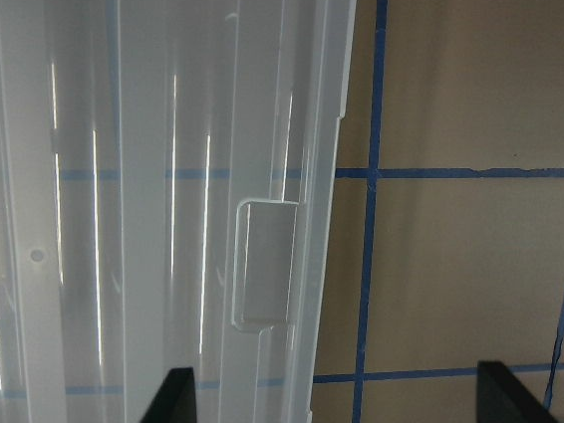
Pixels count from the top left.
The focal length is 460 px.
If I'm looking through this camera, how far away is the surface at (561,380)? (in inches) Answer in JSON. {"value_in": 22}
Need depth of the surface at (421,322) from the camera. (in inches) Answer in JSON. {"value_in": 20}
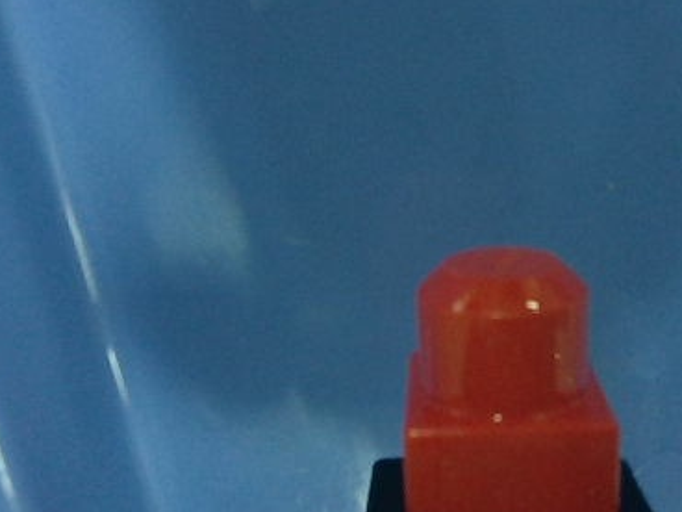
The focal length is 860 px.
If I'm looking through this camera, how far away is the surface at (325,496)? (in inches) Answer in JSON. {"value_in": 8}
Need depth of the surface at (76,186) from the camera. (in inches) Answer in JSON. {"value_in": 7}
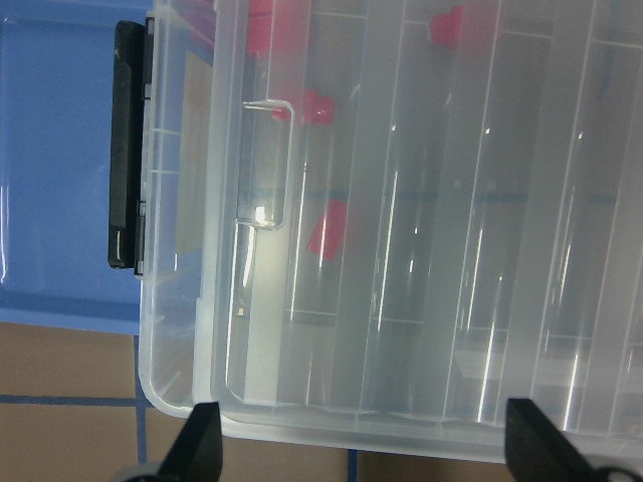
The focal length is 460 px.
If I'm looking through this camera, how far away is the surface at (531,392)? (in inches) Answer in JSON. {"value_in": 12}
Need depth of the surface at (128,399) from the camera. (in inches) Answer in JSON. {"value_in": 20}
